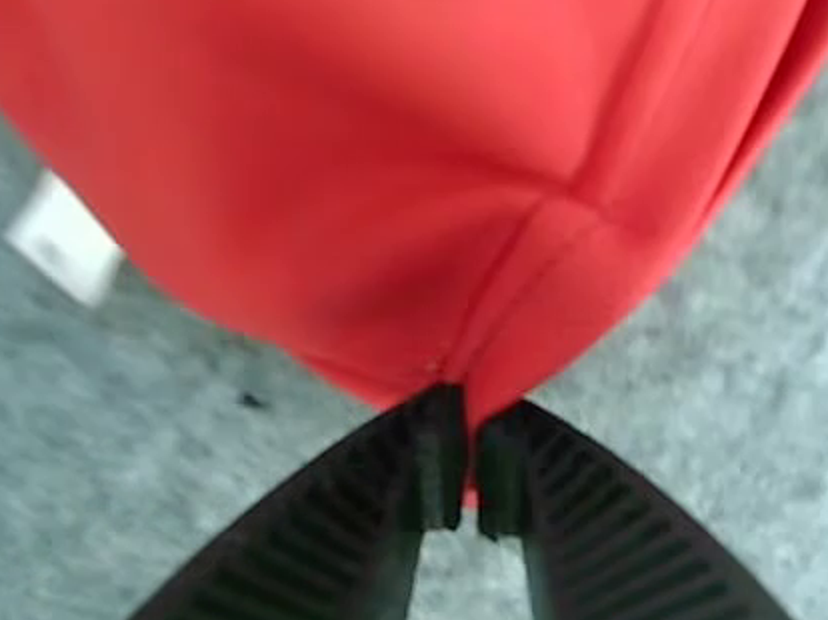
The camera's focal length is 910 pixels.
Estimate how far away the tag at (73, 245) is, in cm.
13.1
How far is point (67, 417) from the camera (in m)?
0.136
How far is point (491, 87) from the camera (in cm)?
11.9
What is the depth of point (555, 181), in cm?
12.3
